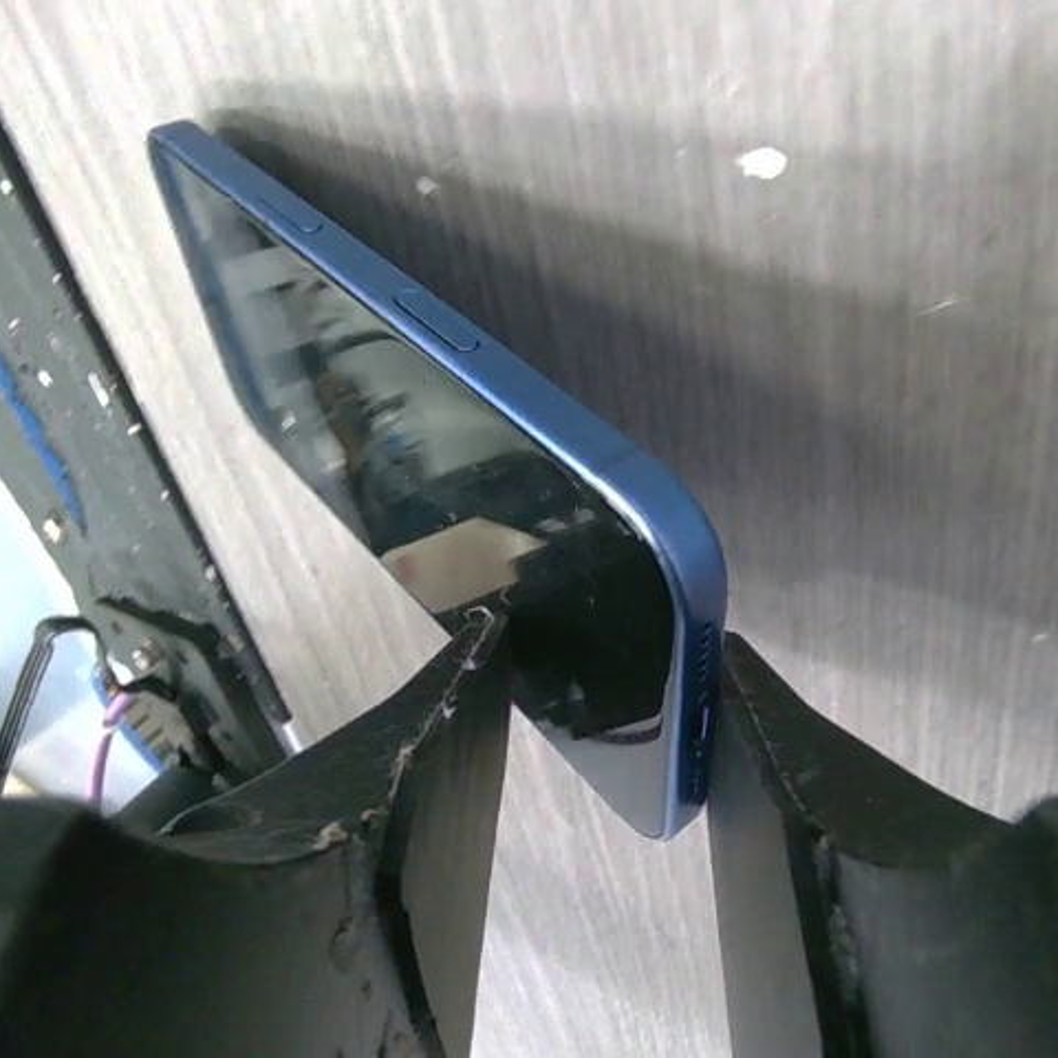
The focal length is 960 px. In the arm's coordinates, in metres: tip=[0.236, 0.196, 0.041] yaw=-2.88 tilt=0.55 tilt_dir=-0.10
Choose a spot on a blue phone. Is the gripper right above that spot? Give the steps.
Blue phone: at (408, 408)
Spot straight below the gripper: (602, 639)
Offset right in the picture ~ -0.036 m
Offset up in the picture ~ 0.029 m
Picture right, in the arm's axes = (cos(yaw), sin(yaw)) = (cos(-2.88), sin(-2.88)) = (-0.966, -0.259)
Picture up, in the arm's axes = (-sin(yaw), cos(yaw)) = (0.259, -0.966)
Move = offset right * picture right + offset up * picture up = -0.036 * (-0.966, -0.259) + 0.029 * (0.259, -0.966) = (0.042, -0.019) m
Target = tip + move = (0.236, 0.196) + (0.042, -0.019) = (0.278, 0.177) m
Distance to move = sqrt(0.042**2 + (-0.019)**2) = 0.046 m
Lined up (within 0.02 m)? 0.046 >= 0.02, so no
